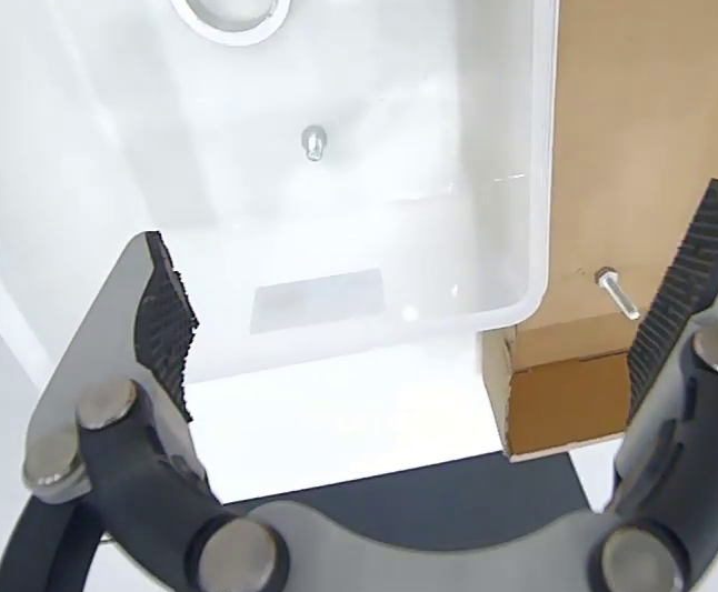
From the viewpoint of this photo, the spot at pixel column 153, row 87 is 25.0 cm away.
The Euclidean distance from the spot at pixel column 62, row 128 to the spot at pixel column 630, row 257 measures 33.0 cm.
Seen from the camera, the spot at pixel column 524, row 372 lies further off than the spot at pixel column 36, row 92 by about 14.7 cm.
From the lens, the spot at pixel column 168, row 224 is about 29.9 cm away.
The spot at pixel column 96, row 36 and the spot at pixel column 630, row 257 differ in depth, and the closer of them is the spot at pixel column 96, row 36.
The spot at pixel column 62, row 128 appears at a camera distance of 26.1 cm.
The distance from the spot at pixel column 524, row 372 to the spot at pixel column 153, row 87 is 30.0 cm.
